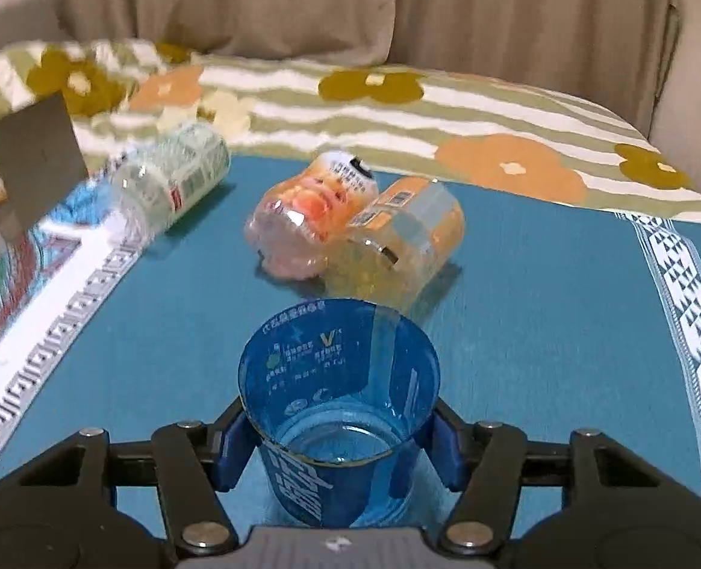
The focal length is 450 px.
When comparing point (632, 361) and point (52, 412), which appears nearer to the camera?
point (52, 412)

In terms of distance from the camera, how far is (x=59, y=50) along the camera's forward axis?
1.025 m

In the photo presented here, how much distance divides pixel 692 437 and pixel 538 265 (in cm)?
15.8

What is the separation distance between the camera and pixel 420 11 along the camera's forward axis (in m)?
1.150

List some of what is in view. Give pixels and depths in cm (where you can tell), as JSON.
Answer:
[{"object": "teal tablecloth", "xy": [541, 301], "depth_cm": 26.7}, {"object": "clear blue plastic cup", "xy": [339, 403]}]

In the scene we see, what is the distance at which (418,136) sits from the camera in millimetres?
830

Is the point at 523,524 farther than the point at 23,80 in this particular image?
No

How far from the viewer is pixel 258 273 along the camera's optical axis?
10.95 inches

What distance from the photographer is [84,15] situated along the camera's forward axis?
1271 millimetres

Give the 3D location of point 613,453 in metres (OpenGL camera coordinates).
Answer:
(0.055, -0.034, -0.076)

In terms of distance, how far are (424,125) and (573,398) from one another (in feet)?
2.503

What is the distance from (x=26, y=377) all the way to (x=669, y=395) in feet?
1.236

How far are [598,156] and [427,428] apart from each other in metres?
0.899

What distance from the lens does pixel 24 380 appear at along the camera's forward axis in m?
0.207

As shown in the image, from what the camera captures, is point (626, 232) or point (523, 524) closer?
point (523, 524)

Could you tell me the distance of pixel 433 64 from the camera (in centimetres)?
125.2

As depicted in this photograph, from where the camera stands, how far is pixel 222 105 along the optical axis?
1.011 meters

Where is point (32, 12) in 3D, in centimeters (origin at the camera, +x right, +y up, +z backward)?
(-114.9, 102.4, -110.2)
